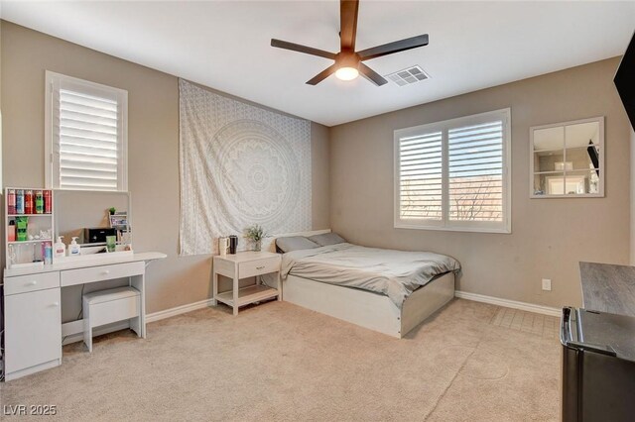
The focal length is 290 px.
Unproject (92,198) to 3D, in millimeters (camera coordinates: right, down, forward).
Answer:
(-2082, -115, 2707)

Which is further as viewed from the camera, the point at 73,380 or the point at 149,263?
the point at 149,263

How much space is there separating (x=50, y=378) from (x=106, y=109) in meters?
2.26

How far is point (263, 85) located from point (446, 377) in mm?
3376

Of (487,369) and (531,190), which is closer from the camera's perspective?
(487,369)

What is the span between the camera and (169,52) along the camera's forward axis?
2.72m

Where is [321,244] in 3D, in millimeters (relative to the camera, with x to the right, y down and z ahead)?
(70, 519, 4559)

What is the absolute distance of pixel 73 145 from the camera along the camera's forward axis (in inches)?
102

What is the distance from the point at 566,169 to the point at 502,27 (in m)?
1.70

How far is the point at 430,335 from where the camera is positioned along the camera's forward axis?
2717mm

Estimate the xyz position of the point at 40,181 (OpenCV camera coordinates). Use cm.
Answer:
(-231, -24, 244)

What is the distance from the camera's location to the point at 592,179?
116 inches

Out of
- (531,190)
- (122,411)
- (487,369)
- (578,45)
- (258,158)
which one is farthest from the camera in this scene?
(258,158)

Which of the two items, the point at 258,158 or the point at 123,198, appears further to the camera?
the point at 258,158

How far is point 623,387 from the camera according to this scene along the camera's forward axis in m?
0.76

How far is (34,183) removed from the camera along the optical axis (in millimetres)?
2412

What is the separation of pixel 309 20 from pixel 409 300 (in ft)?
8.41

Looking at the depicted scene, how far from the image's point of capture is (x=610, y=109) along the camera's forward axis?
2848 millimetres

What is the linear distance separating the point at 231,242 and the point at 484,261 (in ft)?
10.3

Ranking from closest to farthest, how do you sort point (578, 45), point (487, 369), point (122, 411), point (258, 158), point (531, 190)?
point (122, 411)
point (487, 369)
point (578, 45)
point (531, 190)
point (258, 158)

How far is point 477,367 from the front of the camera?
2.19m

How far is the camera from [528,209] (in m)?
3.30

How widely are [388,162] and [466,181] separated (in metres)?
1.17
